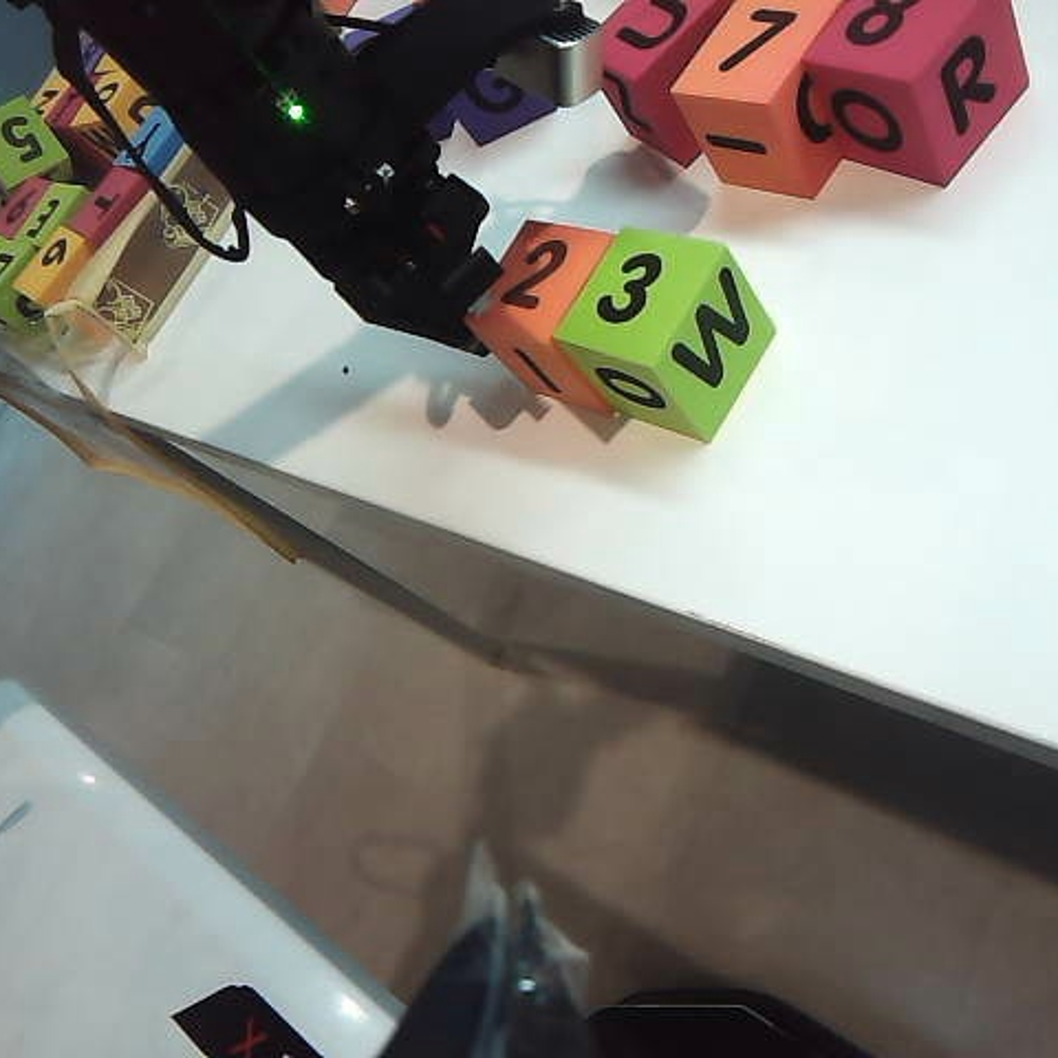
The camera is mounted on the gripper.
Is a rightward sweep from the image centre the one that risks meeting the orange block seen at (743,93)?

Yes

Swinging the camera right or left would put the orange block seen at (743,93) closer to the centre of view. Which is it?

Right

